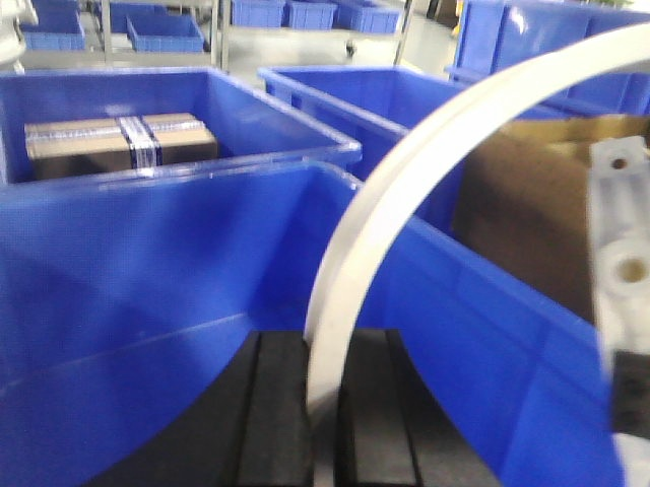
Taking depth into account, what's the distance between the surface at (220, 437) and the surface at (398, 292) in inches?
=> Roughly 13.8 in.
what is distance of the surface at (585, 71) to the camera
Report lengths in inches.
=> Roughly 4.0 in.
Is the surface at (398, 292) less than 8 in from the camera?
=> No.
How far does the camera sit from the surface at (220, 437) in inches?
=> Roughly 3.0 in.
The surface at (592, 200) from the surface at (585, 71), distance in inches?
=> Roughly 1.8 in.
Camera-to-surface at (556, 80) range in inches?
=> Roughly 3.9 in.
